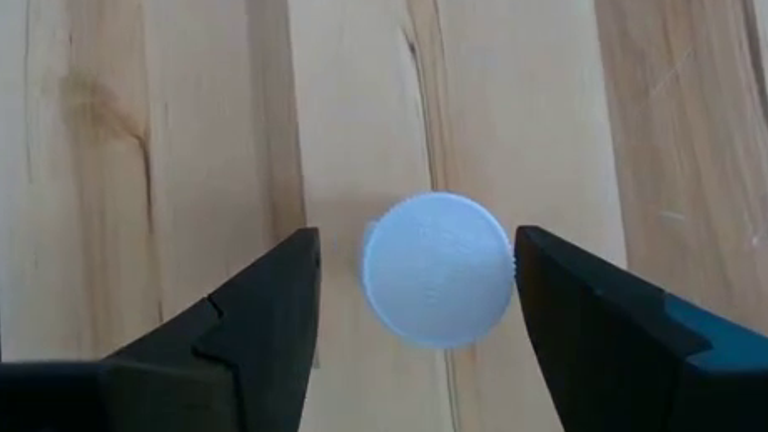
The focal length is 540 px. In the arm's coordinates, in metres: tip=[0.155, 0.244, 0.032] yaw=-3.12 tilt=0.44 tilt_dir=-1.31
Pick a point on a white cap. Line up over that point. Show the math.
White cap: pixel (436, 254)
Spot straight below the gripper: (426, 247)
Gap right in the picture: about 0.002 m
Gap up in the picture: about 0.001 m
Picture right, in the arm's axes = (cos(yaw), sin(yaw)) = (cos(-3.12), sin(-3.12)) = (-1.000, -0.022)
Picture up, in the arm's axes = (-sin(yaw), cos(yaw)) = (0.022, -1.000)
Move = gap right * picture right + gap up * picture up = 0.002 * (-1.000, -0.022) + 0.001 * (0.022, -1.000) = (-0.002, -0.001) m
Goal = tip + move = (0.155, 0.244) + (-0.002, -0.001) = (0.153, 0.243) m
Length of the move = sqrt((-0.002)^2 + (-0.001)^2) = 0.002 m
Lined up before the move (within 0.02 m)? 0.002 < 0.02, so yes
